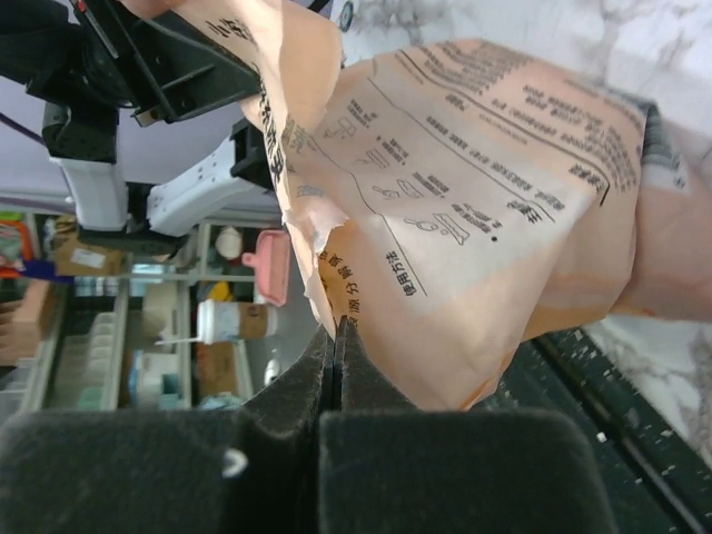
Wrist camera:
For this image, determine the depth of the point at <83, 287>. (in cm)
249.7
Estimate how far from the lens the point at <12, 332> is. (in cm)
196.7
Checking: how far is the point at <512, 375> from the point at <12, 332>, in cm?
237.5
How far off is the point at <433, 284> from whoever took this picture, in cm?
14.9
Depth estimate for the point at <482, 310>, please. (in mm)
144
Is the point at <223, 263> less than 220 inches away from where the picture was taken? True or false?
True.
